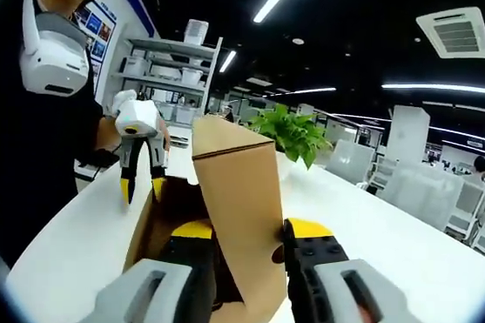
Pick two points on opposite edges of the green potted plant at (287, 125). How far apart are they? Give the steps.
Actual size: about 27.5 cm
Endpoints: (267, 109), (317, 150)
Size in the image = sqrt((317 - 267)^2 + (150 - 109)^2) = 65 px
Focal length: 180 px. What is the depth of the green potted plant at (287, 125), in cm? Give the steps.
Distance = focal length * actual size / size in the image = 180 * 27.5 / 65 = 76.2 cm
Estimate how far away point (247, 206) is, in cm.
9.0
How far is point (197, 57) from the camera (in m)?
2.68
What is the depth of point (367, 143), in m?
4.80
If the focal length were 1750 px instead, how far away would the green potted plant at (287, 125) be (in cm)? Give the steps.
Distance = focal length * actual size / size in the image = 1750 * 27.5 / 65 = 740.4 cm
